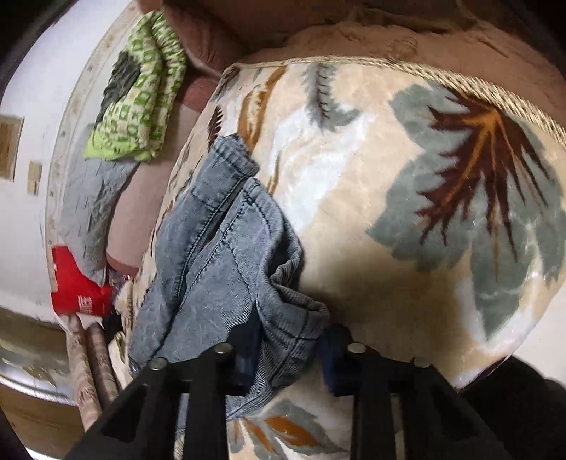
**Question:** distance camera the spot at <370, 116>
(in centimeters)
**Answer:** 12.2

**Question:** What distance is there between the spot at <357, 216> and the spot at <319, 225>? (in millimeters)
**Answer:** 27

